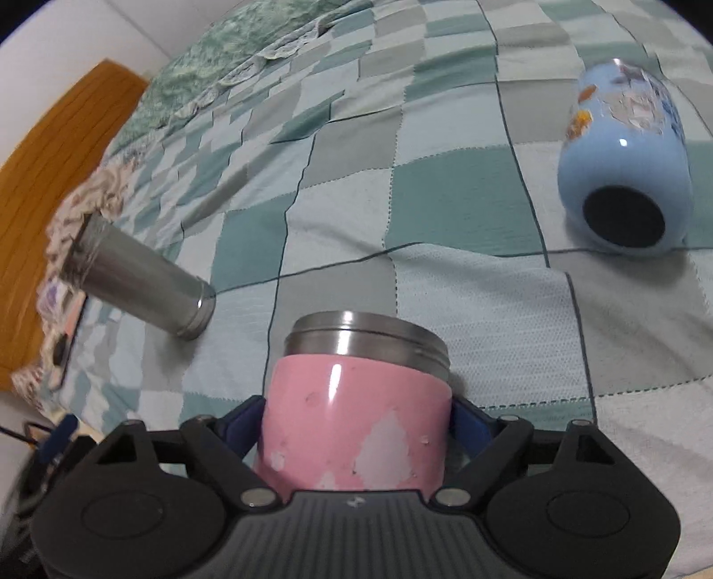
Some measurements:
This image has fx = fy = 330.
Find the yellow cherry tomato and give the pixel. There isn't a yellow cherry tomato in this view.
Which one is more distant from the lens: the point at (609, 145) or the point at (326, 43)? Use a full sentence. As for the point at (609, 145) and the point at (326, 43), the farther away is the point at (326, 43).
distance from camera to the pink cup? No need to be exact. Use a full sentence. The z-distance from the camera to the pink cup is 97 millimetres.
